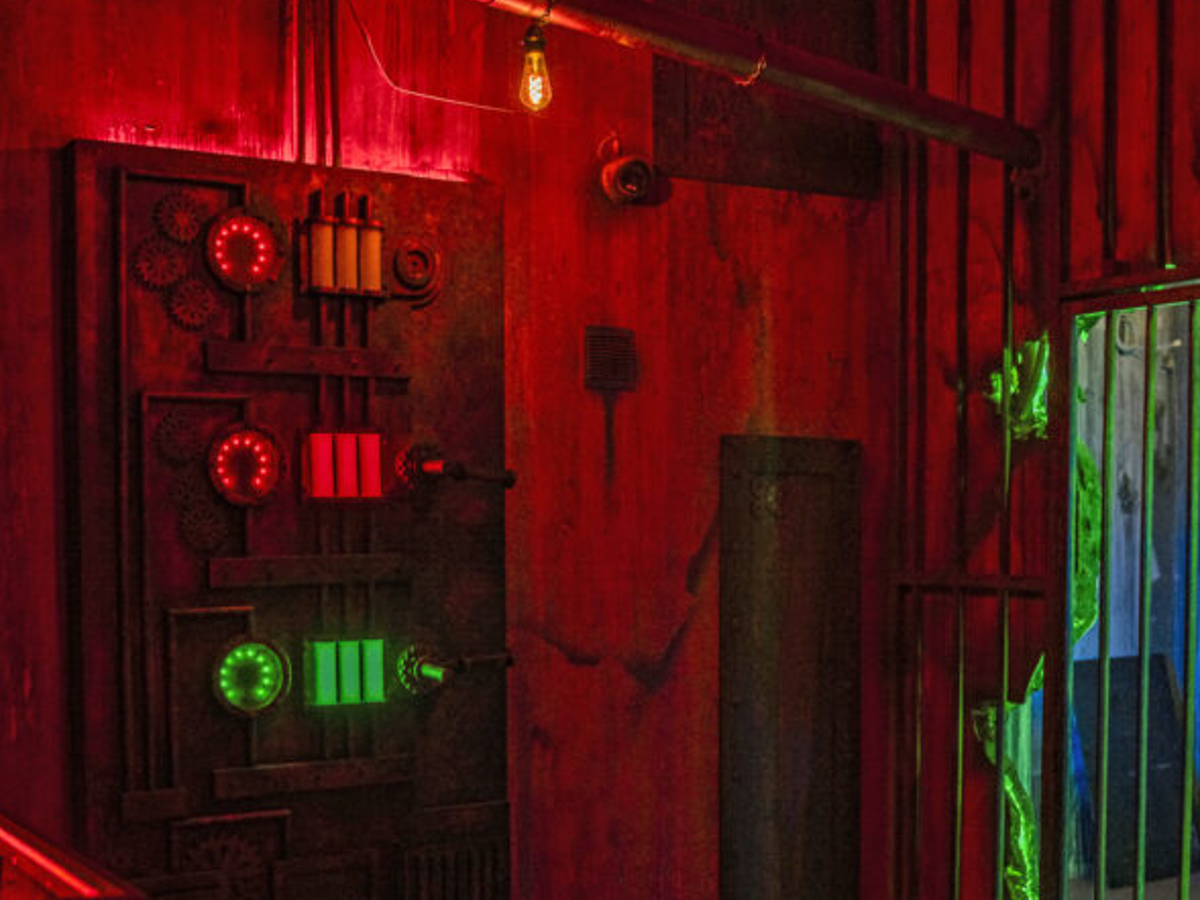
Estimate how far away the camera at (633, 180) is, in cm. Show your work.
Opposite edges: (598, 181), (667, 181)
Physical size: about 18.2 cm
Size in the image = 667 - 598 = 69 px
Focal length: about 1560 px
Depth = focal length * physical size / size in the image = 1560 * 18.2 / 69 = 411.5 cm
